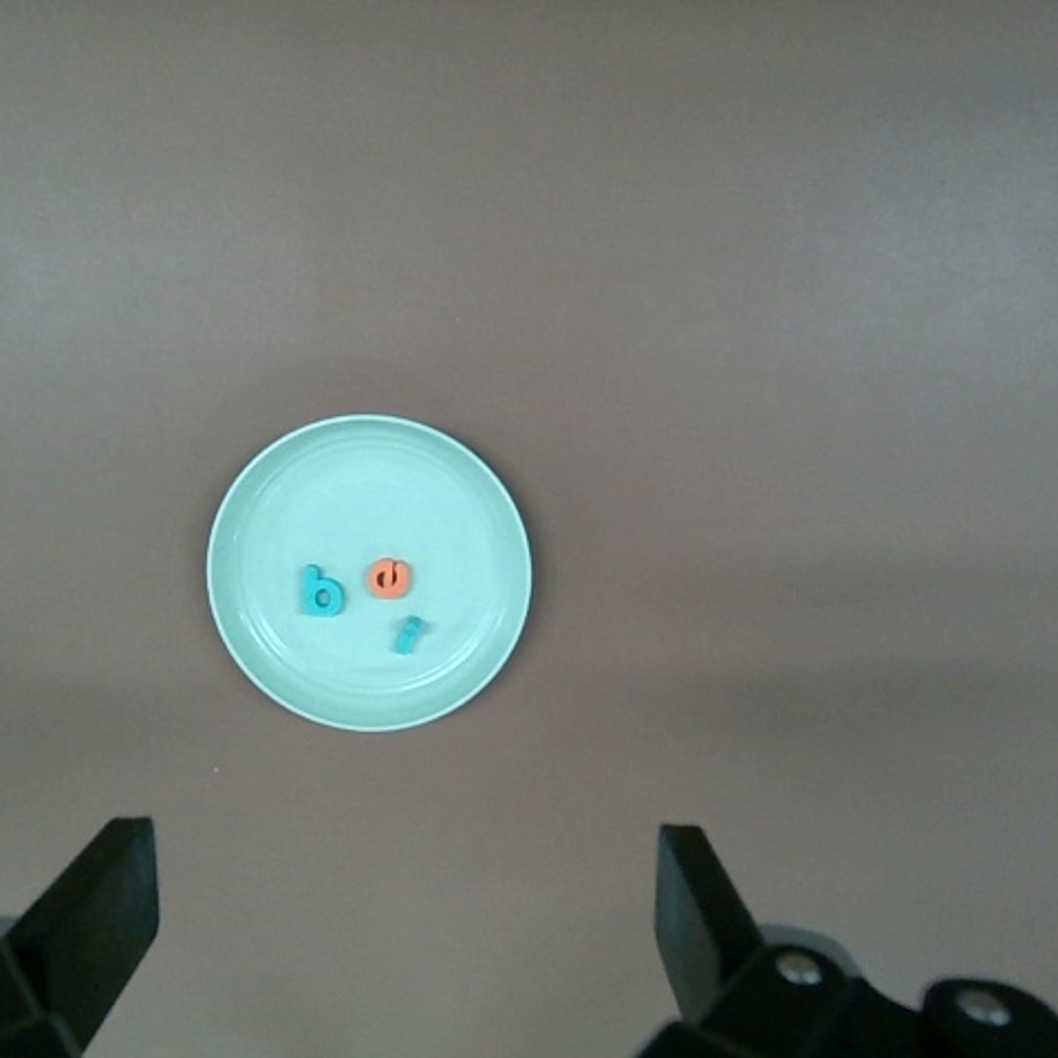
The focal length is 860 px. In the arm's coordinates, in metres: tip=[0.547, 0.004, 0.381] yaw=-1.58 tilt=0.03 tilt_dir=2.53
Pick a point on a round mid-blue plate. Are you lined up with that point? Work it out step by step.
Round mid-blue plate: at (349, 494)
Where the gripper would land: (458, 543)
Error right in the picture ≈ -0.067 m
Error up in the picture ≈ 0.031 m
Picture right, in the arm's axes = (cos(yaw), sin(yaw)) = (cos(-1.58), sin(-1.58)) = (-0.009, -1.000)
Picture up, in the arm's axes = (-sin(yaw), cos(yaw)) = (1.000, -0.009)
Move = error right × picture right + error up × picture up = -0.067 × (-0.009, -1.000) + 0.031 × (1.000, -0.009) = (0.032, 0.067) m
New position = tip + move = (0.547, 0.004) + (0.032, 0.067) = (0.579, 0.071) m
Length of the move = √(0.032² + 0.067²) = 0.074 m
Lined up (within 0.02 m)? 0.074 ≥ 0.02, so no
